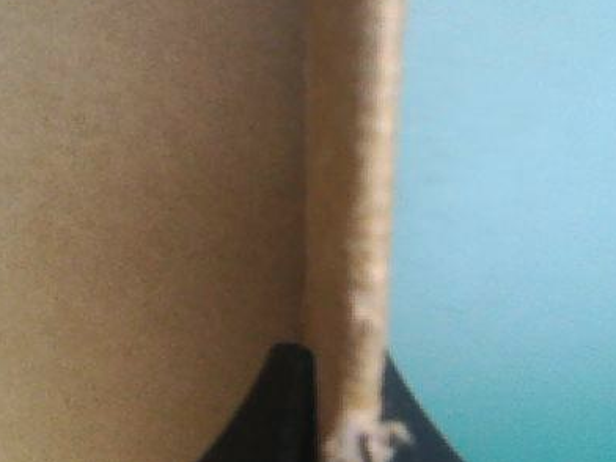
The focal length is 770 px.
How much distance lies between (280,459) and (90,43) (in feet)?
0.353

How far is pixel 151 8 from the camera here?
159 mm

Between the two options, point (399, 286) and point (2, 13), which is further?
point (399, 286)

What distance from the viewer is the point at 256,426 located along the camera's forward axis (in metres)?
0.093

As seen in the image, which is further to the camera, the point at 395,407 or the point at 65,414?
the point at 65,414

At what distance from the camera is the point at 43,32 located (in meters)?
0.161

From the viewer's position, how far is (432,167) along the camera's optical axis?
0.762 feet

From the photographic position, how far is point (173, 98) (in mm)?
165

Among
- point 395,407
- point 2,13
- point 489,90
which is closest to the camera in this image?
point 395,407

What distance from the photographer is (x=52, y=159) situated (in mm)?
169

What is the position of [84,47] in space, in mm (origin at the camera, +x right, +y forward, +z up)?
(-47, 162, 38)

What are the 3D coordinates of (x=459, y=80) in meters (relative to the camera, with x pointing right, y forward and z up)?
(0.045, 0.228, 0.045)

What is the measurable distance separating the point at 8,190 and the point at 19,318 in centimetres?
2.9

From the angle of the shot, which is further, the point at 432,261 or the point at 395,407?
the point at 432,261

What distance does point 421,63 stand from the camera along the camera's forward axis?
226mm

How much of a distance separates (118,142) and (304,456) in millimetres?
98

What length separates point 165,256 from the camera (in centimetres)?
17.4

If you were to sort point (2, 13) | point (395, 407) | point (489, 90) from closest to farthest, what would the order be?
point (395, 407)
point (2, 13)
point (489, 90)

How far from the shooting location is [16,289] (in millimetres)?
176

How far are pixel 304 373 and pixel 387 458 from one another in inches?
0.90

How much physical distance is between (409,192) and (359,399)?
13.9 cm

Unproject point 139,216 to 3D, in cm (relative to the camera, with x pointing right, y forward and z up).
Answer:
(-3.7, 17.2, 0.3)
